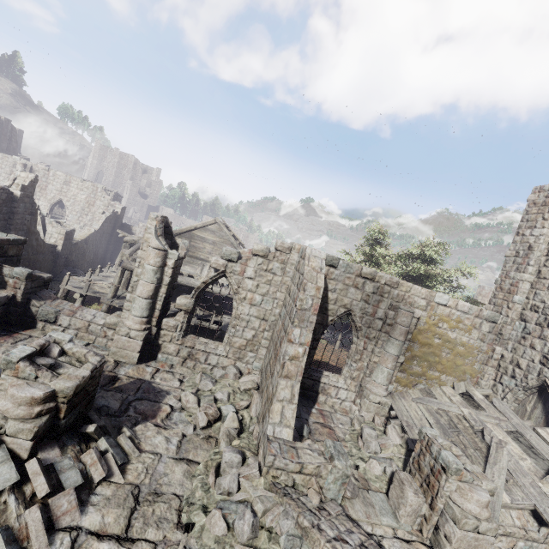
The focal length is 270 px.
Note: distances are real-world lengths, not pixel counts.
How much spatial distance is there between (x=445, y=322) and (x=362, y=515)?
8244mm

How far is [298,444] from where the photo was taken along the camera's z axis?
709cm

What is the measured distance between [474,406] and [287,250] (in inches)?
387

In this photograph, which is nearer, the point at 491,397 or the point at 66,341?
the point at 66,341

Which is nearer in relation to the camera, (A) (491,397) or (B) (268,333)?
(B) (268,333)

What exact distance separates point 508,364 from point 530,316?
2179 mm

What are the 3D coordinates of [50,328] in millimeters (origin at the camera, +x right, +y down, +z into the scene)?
(-8395, 2039, 10273)

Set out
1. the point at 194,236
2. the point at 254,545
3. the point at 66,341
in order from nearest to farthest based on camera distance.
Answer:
the point at 254,545
the point at 66,341
the point at 194,236

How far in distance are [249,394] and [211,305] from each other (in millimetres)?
10437

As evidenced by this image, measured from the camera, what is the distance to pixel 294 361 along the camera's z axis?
315 inches

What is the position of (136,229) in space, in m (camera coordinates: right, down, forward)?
(-16.85, -5.51, 33.59)

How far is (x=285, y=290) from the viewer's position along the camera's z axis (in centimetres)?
1073

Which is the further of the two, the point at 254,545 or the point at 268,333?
the point at 268,333

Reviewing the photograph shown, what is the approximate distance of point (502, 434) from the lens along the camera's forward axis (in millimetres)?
9703

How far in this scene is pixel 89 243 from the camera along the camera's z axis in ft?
90.7

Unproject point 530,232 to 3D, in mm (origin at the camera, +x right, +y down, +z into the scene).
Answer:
(11230, -1862, 12039)

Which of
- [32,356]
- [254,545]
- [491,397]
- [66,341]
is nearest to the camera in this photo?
[254,545]

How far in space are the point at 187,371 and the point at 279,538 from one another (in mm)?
6551

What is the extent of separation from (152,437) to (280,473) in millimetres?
3394

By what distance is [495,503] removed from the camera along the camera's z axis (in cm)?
751

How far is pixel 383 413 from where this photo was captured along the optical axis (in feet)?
36.9

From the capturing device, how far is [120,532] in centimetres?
489

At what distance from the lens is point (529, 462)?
8.66m
